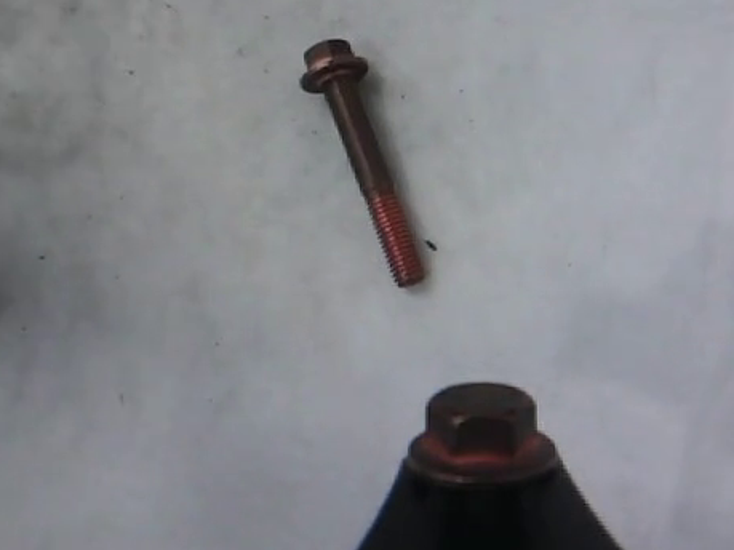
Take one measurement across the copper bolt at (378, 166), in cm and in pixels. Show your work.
Physical span: about 6.2 cm
Edge pixels: (320, 44), (417, 247)
Span in pixels = sqrt((417 - 320)^2 + (247 - 44)^2) = 225 px
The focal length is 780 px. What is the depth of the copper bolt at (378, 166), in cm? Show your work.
Distance = focal length * physical span / span in pixels = 780 * 6.2 / 225 = 21.5 cm
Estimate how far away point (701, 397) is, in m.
0.207
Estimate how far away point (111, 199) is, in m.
0.238
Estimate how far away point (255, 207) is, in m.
0.232
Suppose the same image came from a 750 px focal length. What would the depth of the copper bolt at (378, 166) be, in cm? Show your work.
Distance = focal length * physical span / span in pixels = 750 * 6.2 / 225 = 20.7 cm
